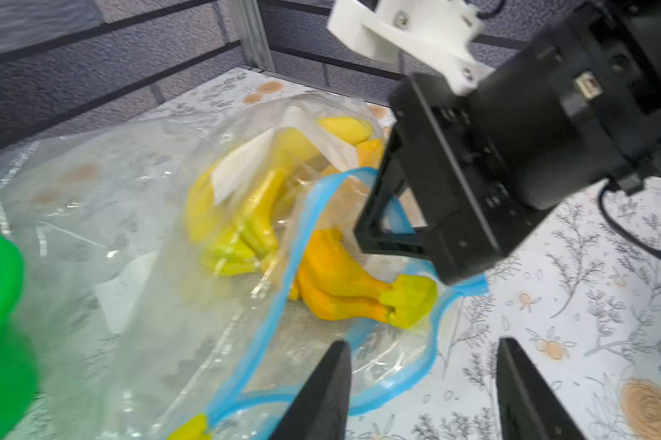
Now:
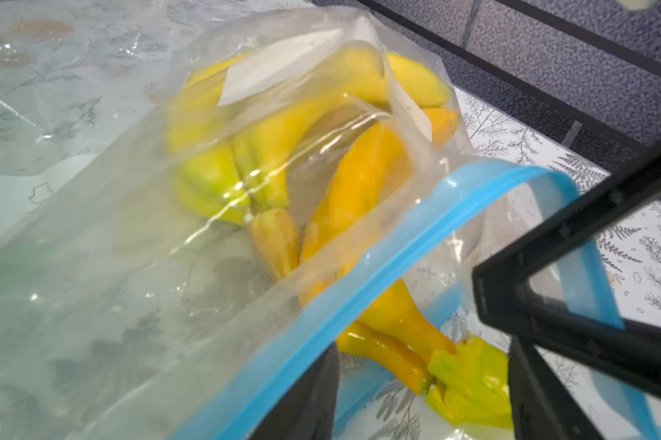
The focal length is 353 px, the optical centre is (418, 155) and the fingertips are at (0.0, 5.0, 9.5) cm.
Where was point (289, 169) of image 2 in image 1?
[274, 226]
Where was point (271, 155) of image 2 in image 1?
[259, 222]
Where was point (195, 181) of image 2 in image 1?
[219, 254]
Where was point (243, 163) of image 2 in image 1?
[244, 233]
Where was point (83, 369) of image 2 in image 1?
[178, 378]
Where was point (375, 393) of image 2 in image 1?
[367, 336]
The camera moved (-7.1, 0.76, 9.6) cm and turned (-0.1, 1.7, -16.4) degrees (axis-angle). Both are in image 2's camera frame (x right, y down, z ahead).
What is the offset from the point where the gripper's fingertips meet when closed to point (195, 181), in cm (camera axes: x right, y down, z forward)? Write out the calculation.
In image 1: (219, 254)
Lens distortion: small, but non-square pixels can throw off triangulation
Estimated depth ≈ 18.4 cm
Right of the camera = (x − centre x) × depth / focal length = (195 − 418) × 18.4 / 353 = -11.6 cm
Down from the camera = (y − centre y) × depth / focal length = (181 − 155) × 18.4 / 353 = 1.4 cm
Offset = (right, down, depth) − fingertips = (-11.6, 1.4, 18.4) − (0.0, 5.0, 9.5) = (-11.6, -3.6, 8.9) cm
Between the fingers? no
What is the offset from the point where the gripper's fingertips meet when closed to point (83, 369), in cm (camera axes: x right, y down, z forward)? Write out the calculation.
In image 1: (178, 378)
Lens distortion: small, but non-square pixels can throw off triangulation
Estimated depth ≈ 15.0 cm
Right of the camera ≈ -14.3 cm
Down from the camera ≈ 8.6 cm
Offset = (right, down, depth) − fingertips = (-14.3, 8.6, 15.0) − (0.0, 5.0, 9.5) = (-14.3, 3.6, 5.5) cm
Between the fingers? no
